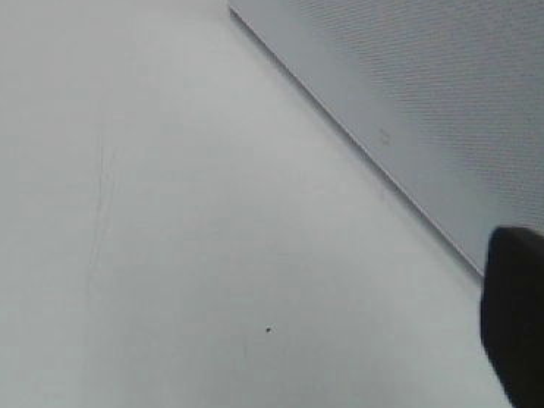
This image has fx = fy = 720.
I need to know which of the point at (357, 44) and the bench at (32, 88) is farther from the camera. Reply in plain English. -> The bench at (32, 88), it's more distant.
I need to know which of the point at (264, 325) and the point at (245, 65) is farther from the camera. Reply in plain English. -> The point at (245, 65), it's more distant.
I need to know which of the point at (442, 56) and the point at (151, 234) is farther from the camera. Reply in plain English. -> The point at (151, 234), it's more distant.
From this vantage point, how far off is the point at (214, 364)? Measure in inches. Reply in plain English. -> It's 15.1 inches away.
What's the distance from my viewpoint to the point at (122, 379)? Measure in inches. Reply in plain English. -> Its depth is about 14.8 inches.
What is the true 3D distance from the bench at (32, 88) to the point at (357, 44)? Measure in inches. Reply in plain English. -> About 8.8 inches, straight-line.
